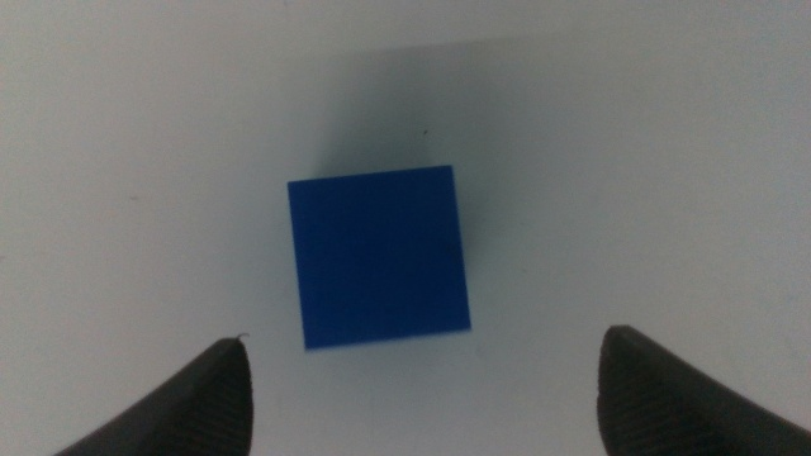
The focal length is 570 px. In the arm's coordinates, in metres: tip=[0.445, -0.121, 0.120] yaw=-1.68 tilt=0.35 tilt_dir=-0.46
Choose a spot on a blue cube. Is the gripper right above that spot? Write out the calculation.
Blue cube: pixel (375, 221)
Going straight down, the gripper lands at: (397, 324)
Error right in the picture ≈ -0.005 m
Error up in the picture ≈ 0.032 m
Picture right, in the arm's axes = (cos(yaw), sin(yaw)) = (cos(-1.68), sin(-1.68)) = (-0.109, -0.994)
Picture up, in the arm's axes = (-sin(yaw), cos(yaw)) = (0.994, -0.109)
Move = error right · picture right + error up · picture up = -0.005 · (-0.109, -0.994) + 0.032 · (0.994, -0.109) = (0.032, 0.001) m
Goal = tip + move = (0.445, -0.121) + (0.032, 0.001) = (0.477, -0.120) m
Length of the move = √(0.032² + 0.001²) = 0.032 m
Lined up (within 0.02 m)? 0.032 ≥ 0.02, so no
